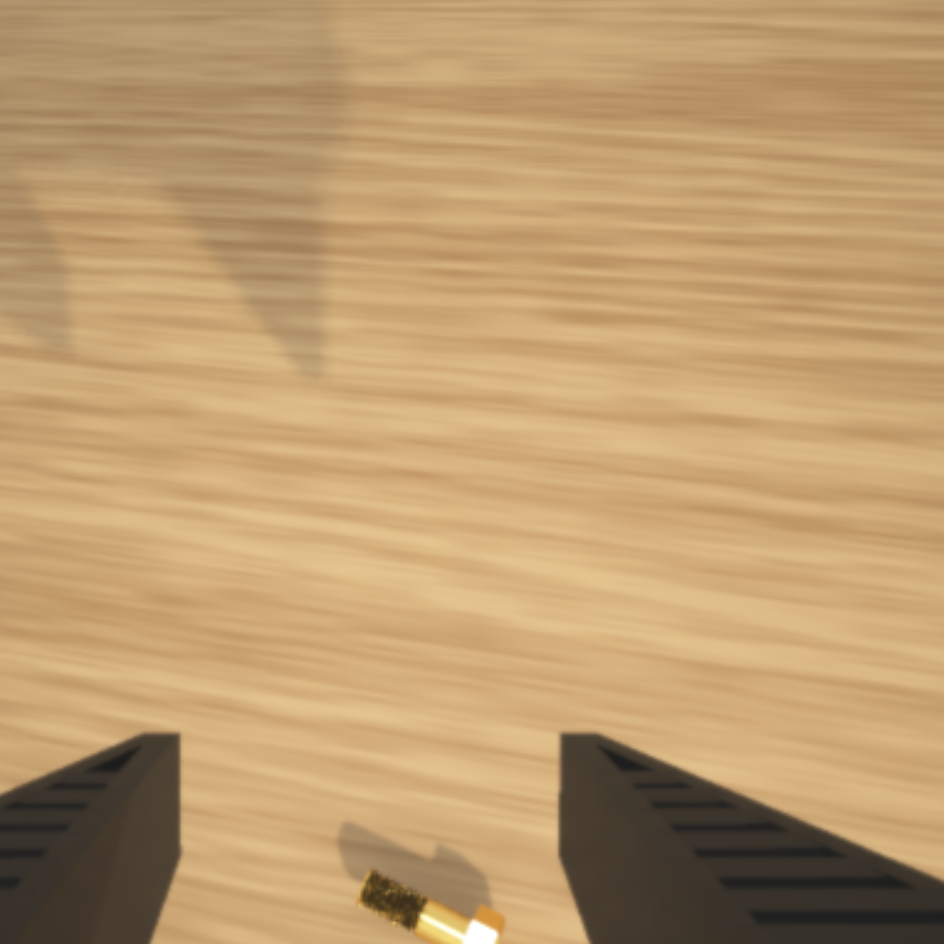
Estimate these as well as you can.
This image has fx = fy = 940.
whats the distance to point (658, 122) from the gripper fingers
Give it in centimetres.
Roughly 24.0cm.
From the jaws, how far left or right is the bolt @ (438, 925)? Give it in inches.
Just about 0.5in right.
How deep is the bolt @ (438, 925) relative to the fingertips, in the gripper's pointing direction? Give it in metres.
About 0.063m, forward only.
